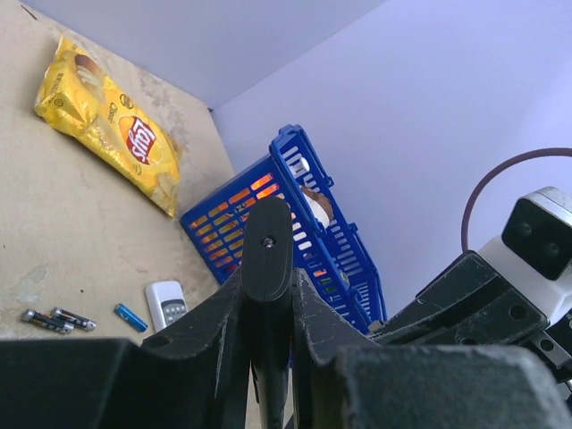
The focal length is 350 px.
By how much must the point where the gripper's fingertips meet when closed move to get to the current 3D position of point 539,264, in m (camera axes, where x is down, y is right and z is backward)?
(0.004, 0.157, -0.058)

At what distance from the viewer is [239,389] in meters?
0.109

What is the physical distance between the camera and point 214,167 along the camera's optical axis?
0.767 metres

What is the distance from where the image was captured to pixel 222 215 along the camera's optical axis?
0.539 m

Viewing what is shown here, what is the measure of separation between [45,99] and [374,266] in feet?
2.218

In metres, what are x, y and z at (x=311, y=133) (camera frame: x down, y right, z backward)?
(-0.206, 0.049, -0.857)

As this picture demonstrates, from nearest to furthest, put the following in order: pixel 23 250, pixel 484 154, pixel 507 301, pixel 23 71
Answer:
pixel 507 301 → pixel 23 250 → pixel 23 71 → pixel 484 154

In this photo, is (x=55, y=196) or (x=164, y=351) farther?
(x=55, y=196)

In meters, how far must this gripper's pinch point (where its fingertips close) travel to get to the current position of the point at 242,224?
0.391

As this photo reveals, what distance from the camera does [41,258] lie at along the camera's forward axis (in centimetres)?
33.3

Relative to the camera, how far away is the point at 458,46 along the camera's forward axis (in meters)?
0.750

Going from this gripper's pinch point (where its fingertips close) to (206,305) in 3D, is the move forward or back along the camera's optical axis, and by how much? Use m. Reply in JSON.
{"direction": "back", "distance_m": 0.048}

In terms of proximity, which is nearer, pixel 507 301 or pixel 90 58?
pixel 507 301

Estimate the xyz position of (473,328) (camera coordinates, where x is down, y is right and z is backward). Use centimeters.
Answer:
(6.2, 10.2, -19.3)

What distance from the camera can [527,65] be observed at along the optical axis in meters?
0.708

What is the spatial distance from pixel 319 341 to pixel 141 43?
694 mm

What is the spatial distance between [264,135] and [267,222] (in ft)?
2.685

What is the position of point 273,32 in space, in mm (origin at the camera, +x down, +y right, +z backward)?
(-398, -38, -745)

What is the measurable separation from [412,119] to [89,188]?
0.657 m

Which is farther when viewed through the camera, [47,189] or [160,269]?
[160,269]

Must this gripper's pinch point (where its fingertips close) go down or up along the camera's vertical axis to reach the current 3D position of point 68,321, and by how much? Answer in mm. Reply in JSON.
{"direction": "down", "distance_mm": 73}

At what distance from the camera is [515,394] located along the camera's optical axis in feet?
0.102

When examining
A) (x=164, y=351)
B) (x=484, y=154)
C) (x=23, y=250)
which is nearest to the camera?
(x=164, y=351)

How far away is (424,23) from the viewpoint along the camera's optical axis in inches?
30.41

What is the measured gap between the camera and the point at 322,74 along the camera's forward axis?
0.848 m

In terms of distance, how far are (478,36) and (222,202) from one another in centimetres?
65.7

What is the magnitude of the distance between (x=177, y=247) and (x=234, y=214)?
100 millimetres
